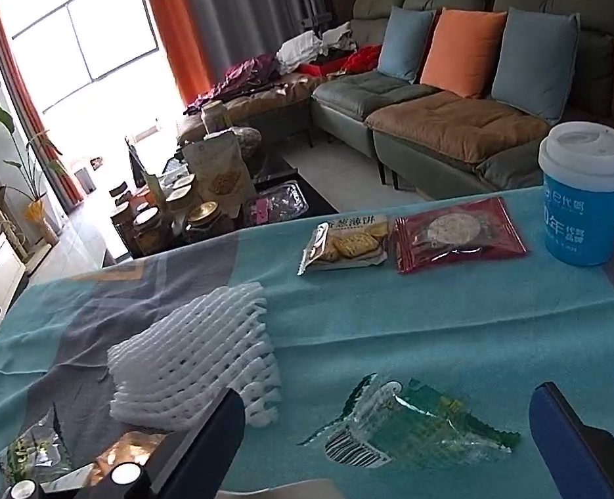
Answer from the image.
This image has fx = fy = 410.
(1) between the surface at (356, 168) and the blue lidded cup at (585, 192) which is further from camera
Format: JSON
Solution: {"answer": "surface at (356, 168)"}
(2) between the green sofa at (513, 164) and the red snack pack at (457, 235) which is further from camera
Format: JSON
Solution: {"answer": "green sofa"}
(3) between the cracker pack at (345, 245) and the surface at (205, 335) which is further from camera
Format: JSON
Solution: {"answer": "cracker pack at (345, 245)"}
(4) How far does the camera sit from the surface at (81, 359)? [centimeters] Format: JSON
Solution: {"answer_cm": 27.6}
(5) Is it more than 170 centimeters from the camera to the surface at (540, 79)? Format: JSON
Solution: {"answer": false}
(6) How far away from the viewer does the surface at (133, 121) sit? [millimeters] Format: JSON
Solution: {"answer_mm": 4417}
